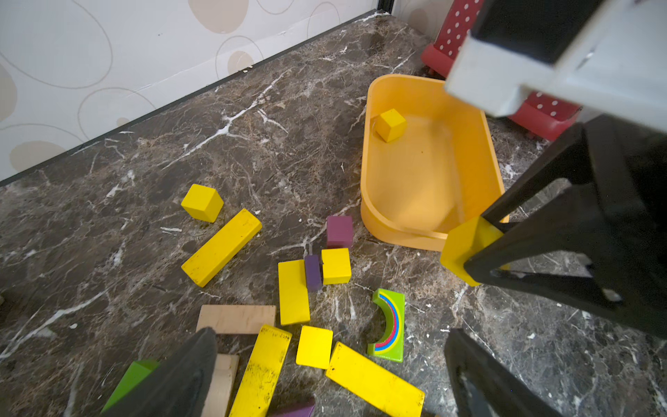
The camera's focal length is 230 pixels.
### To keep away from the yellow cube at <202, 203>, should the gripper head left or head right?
Right

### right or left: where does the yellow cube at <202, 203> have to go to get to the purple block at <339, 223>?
Right

